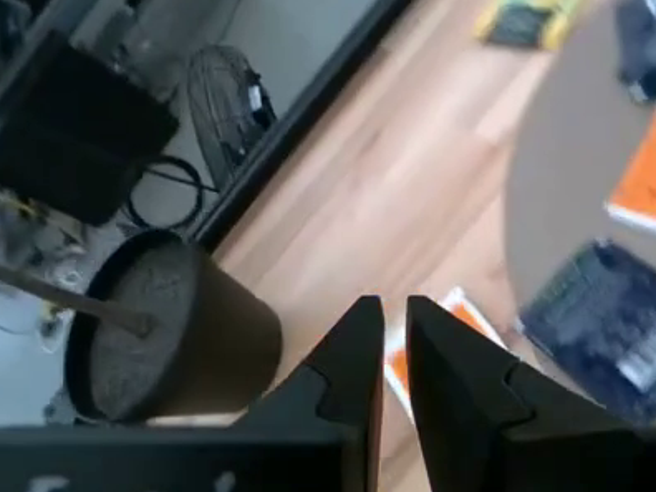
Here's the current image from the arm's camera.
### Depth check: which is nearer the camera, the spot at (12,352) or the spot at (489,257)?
the spot at (489,257)

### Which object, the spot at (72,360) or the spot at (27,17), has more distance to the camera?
the spot at (27,17)

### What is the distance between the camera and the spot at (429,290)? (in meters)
0.320 meters

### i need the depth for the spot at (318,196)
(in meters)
0.409 meters

